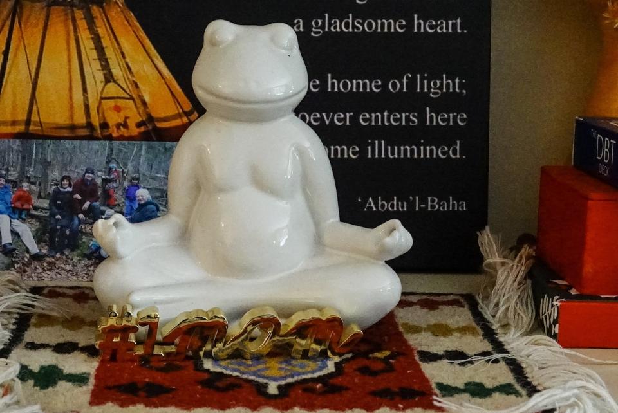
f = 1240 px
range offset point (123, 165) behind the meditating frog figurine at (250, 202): 4.8 in
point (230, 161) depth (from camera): 25.3 in
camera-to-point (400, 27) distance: 30.2 in
